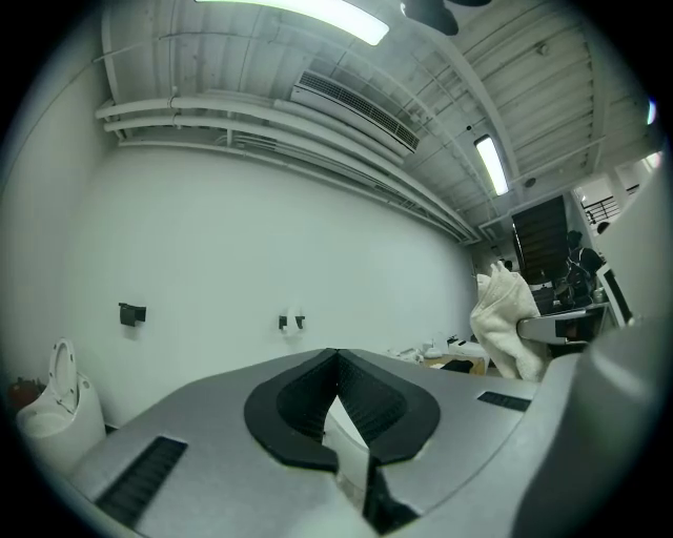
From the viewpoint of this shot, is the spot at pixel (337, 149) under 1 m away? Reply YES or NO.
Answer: NO.
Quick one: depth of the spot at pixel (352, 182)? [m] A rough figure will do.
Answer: 1.9 m.
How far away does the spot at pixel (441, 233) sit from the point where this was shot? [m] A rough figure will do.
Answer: 3.0 m.
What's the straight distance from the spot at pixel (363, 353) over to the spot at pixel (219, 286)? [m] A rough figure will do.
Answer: 1.3 m.
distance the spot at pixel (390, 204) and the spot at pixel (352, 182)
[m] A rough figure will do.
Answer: 0.6 m.
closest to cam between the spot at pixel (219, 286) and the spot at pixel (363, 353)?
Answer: The spot at pixel (363, 353).
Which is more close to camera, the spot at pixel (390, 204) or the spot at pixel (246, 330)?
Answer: The spot at pixel (246, 330).
